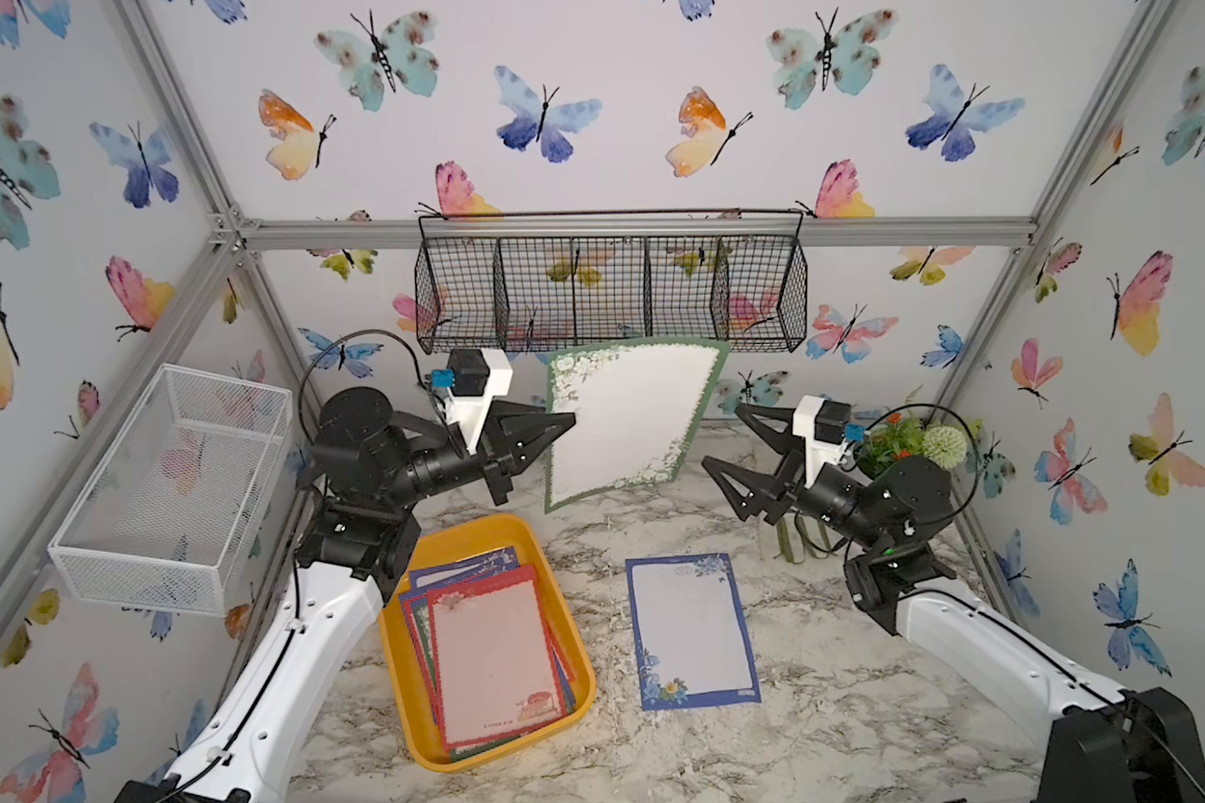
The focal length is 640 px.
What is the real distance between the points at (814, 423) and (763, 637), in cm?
46.0
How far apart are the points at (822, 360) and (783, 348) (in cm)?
23.7
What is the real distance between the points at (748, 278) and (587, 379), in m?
0.523
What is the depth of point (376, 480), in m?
0.529
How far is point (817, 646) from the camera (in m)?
0.953
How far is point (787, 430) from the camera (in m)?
0.706
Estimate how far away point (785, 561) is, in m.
1.037
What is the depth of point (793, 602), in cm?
99.5
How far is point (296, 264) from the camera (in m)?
1.011
